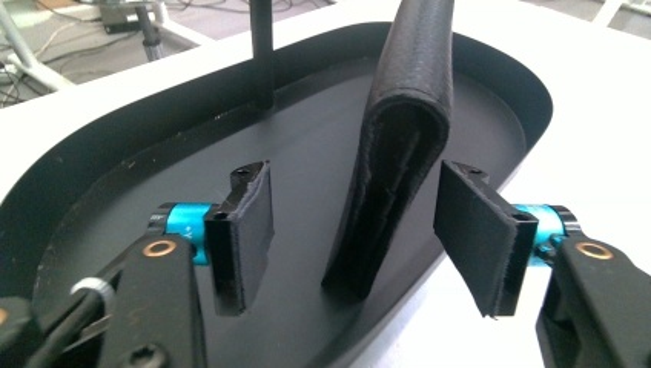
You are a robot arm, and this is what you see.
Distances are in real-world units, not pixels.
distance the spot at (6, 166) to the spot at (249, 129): 129 mm.
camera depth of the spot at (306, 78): 243 mm.
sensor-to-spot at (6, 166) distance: 176 mm.
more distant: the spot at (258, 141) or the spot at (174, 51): The spot at (174, 51).
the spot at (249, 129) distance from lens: 205 mm.
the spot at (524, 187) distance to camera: 186 mm.
